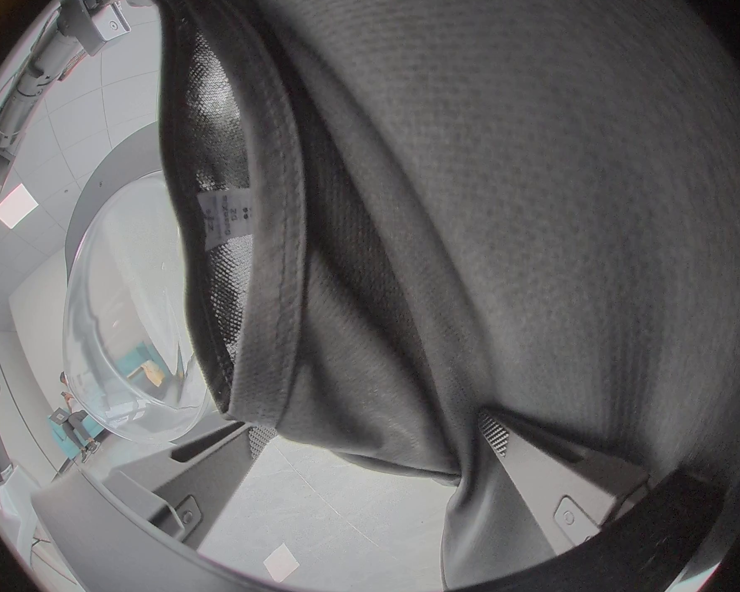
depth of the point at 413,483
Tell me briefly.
Around 12.2 in.
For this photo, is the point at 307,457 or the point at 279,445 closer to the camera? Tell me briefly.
Closer: the point at 307,457
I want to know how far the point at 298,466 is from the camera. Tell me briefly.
Approximately 17.5 in.
